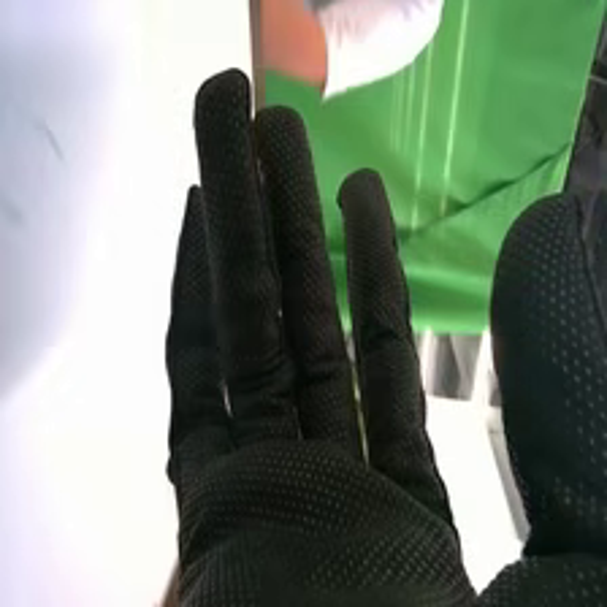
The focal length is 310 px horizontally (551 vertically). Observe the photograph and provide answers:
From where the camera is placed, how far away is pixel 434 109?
1351 millimetres

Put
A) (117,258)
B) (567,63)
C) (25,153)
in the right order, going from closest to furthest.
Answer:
(25,153), (117,258), (567,63)

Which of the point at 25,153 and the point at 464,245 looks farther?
the point at 464,245

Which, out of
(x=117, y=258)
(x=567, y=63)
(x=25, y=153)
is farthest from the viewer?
(x=567, y=63)

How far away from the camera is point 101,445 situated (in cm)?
20.0

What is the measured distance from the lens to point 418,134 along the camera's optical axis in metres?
1.39

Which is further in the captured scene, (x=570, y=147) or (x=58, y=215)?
(x=570, y=147)

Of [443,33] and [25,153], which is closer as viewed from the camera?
[25,153]

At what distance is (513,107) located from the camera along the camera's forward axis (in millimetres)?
1316

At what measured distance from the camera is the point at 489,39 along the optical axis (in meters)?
1.25

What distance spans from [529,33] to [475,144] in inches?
11.52

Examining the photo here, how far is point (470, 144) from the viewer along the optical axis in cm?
137.8

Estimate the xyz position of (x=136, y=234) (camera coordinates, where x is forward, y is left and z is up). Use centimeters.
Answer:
(22.1, 12.3, 2.7)

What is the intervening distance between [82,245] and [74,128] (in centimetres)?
3.6

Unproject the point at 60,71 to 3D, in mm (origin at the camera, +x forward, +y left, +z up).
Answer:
(158, 128, 67)

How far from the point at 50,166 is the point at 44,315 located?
4.3 cm

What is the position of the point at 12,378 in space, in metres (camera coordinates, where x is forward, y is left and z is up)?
(0.140, 0.135, -0.020)

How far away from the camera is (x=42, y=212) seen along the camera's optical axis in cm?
15.1

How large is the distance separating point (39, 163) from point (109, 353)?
0.08 m

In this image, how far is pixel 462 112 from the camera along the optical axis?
1.34 m

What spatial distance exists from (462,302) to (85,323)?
1668mm

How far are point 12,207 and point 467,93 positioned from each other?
1520 millimetres

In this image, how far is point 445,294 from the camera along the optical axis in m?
1.57
